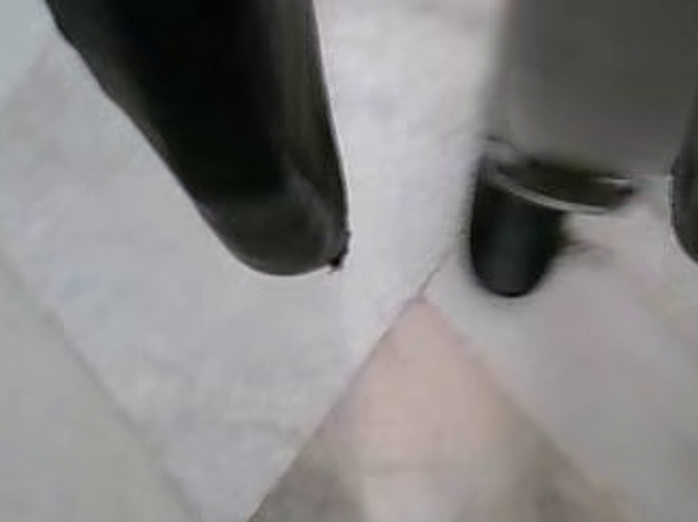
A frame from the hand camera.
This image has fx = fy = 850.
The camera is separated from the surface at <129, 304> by 64cm.
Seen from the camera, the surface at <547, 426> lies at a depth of 59cm.
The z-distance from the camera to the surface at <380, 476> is 60cm.
